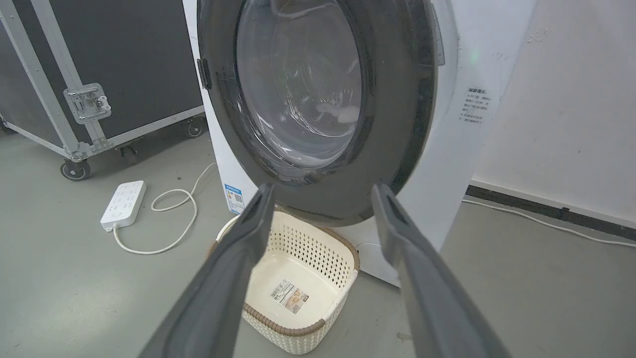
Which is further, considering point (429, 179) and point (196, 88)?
point (196, 88)

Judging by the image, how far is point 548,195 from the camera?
791mm

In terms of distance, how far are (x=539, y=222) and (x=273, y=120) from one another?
94.2 centimetres

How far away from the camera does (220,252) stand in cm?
7.5

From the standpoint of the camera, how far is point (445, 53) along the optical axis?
325 millimetres

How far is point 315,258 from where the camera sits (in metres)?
0.63

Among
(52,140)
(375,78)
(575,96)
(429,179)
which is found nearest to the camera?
(375,78)

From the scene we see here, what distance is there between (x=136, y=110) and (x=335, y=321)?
43.90 inches

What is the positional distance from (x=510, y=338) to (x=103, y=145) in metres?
1.42

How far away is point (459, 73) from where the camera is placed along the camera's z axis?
0.32 meters

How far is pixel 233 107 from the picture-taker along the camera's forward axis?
1.738 feet

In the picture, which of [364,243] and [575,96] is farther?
[575,96]

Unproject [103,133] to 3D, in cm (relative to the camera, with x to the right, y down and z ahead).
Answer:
(-82.8, -16.9, 92.2)

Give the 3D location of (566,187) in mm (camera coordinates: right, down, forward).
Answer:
(820, 36, 756)

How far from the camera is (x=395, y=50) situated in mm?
245

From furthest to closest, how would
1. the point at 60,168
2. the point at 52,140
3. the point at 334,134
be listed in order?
the point at 60,168, the point at 52,140, the point at 334,134

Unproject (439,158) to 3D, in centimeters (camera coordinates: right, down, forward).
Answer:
(19.9, -2.9, 38.6)

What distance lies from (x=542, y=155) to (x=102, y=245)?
141.2 centimetres

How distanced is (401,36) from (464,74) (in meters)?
0.14

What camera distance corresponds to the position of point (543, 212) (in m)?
0.82

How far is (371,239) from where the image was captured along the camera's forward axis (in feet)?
1.79

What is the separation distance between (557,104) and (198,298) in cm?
99.1

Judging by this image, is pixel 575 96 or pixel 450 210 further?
pixel 575 96
